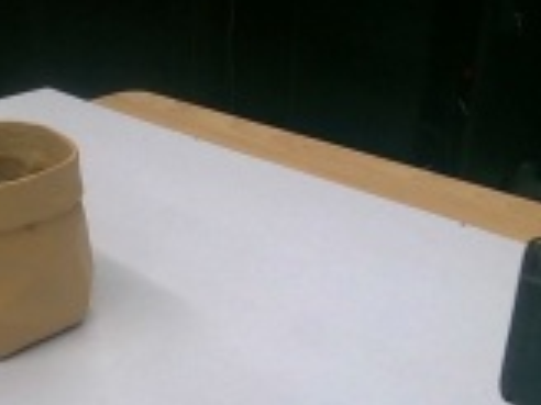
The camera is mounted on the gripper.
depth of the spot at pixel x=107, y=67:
1.40 meters
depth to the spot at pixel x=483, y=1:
1.49 meters
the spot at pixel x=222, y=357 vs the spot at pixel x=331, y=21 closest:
the spot at pixel x=222, y=357
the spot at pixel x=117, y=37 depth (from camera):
1.41 meters
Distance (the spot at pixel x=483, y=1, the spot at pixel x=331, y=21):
0.28 meters
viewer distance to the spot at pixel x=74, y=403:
0.25 meters
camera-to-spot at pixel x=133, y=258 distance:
0.36 meters
